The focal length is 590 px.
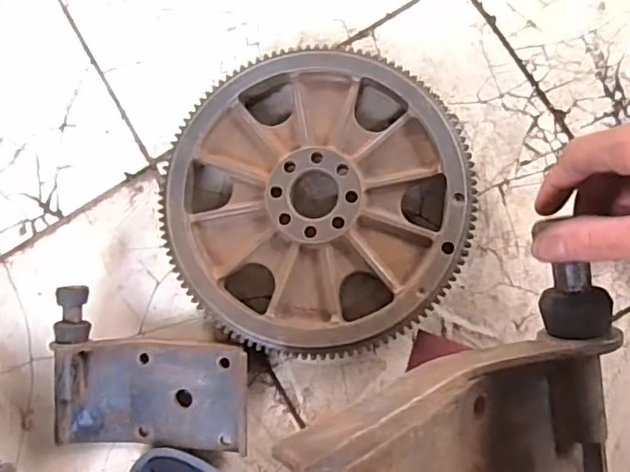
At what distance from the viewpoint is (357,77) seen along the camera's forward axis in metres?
0.617

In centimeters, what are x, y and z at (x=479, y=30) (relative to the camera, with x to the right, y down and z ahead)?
(18.3, -22.8, 64.9)

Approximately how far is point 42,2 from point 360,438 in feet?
2.310

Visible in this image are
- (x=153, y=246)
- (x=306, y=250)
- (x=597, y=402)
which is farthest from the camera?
(x=153, y=246)

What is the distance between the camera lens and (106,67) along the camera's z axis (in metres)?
0.702

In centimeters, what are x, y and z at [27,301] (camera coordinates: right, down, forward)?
(-32.1, 7.3, 67.9)

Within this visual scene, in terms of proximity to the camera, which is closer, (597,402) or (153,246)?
(597,402)

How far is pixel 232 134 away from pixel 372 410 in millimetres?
453

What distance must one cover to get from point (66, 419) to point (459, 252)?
0.440 m

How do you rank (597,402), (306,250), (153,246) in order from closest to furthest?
(597,402) → (306,250) → (153,246)

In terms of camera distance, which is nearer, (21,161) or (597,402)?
(597,402)

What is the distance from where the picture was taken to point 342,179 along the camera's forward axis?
1.983 feet

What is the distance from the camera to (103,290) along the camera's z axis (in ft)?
2.191

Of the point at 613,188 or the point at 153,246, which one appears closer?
the point at 613,188

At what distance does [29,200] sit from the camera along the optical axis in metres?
0.697

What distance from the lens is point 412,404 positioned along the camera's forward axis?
24.2 cm

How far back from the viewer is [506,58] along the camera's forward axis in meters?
0.644

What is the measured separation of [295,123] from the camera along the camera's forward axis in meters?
0.631

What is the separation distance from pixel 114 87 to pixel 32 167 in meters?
0.133

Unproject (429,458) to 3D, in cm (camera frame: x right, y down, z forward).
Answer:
(4.7, 9.1, 24.1)

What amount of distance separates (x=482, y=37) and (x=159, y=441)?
55.7 centimetres

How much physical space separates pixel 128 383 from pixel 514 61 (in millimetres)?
541

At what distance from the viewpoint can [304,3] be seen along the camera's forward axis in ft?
2.234
